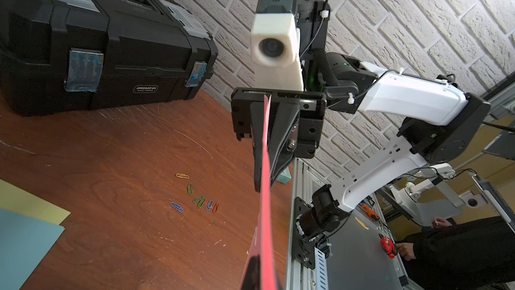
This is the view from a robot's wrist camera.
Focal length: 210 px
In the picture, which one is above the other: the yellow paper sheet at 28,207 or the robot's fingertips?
the yellow paper sheet at 28,207

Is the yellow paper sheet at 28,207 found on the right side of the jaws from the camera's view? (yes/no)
no

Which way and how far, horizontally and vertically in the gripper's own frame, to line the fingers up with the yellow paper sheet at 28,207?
12.1 inches left and 4.1 inches down

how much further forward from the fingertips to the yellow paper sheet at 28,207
5.7 inches

